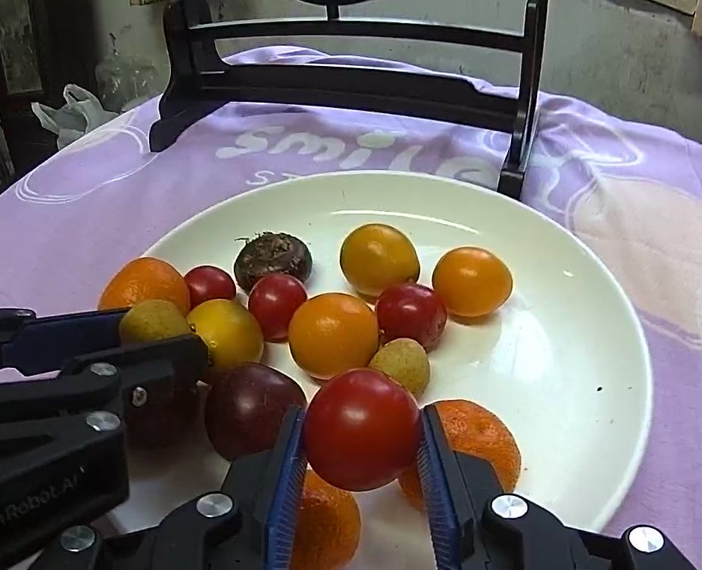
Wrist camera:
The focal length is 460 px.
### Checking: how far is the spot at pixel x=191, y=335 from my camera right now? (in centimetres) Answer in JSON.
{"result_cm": 14.3}

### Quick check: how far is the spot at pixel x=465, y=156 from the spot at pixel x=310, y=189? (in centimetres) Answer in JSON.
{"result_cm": 14.5}

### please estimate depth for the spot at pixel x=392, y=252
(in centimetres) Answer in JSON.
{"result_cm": 22.0}

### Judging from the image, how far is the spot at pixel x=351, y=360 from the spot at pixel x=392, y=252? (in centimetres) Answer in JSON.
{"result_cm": 6.2}

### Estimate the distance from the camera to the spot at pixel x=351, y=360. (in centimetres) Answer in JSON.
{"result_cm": 18.4}

